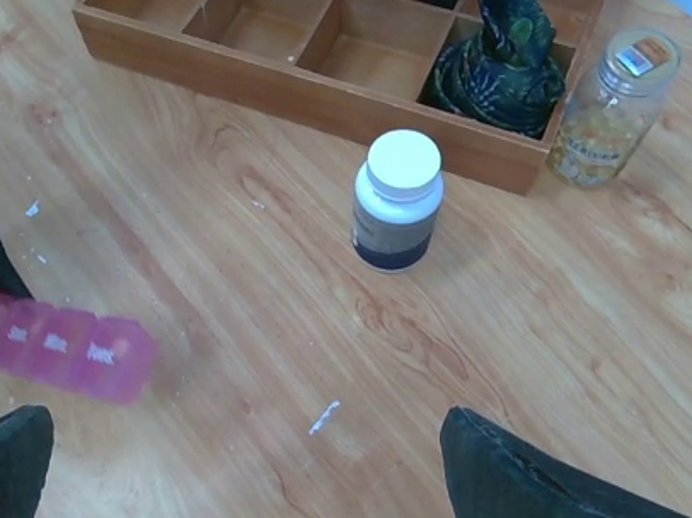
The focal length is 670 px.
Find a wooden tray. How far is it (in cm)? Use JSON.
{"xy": [261, 28], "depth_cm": 51.1}
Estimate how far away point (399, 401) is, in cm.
39.7
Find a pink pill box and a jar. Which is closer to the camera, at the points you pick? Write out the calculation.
Pink pill box: at (70, 350), depth ≈ 32.5 cm
Jar: at (616, 103), depth ≈ 37.8 cm
Compare the depths: 32.5 < 37.8
Closer to the camera: pink pill box
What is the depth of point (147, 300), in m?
0.433
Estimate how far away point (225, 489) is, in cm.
38.3
